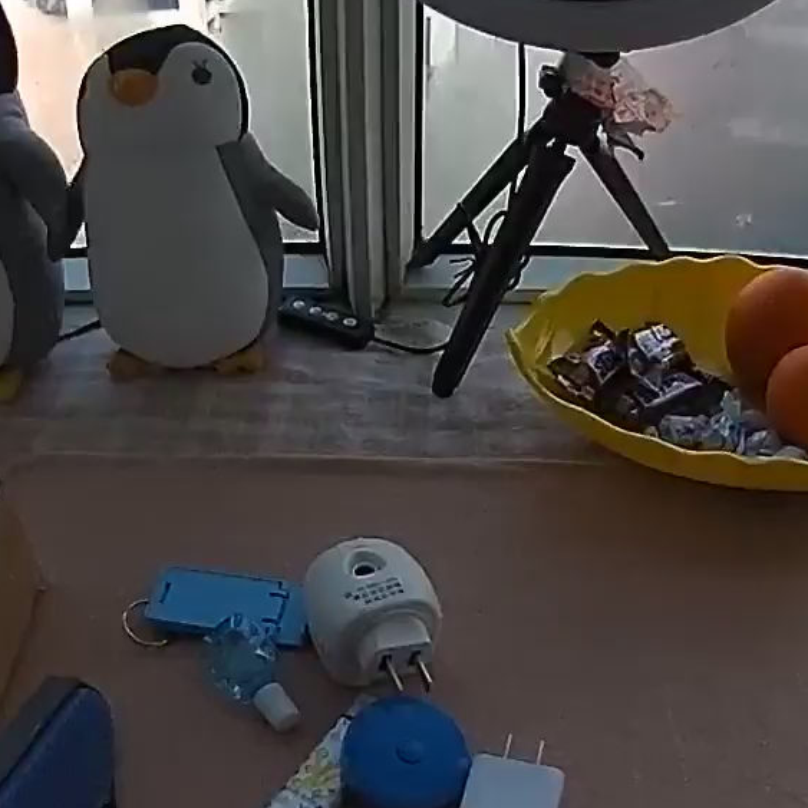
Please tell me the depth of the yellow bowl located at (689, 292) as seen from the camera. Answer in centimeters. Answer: about 56.3cm
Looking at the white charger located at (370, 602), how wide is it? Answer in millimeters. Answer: about 53mm
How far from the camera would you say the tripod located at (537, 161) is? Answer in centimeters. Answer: about 48.2cm
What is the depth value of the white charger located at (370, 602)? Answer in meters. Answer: about 0.334m
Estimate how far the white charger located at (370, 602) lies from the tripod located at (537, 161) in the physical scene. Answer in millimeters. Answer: about 273mm
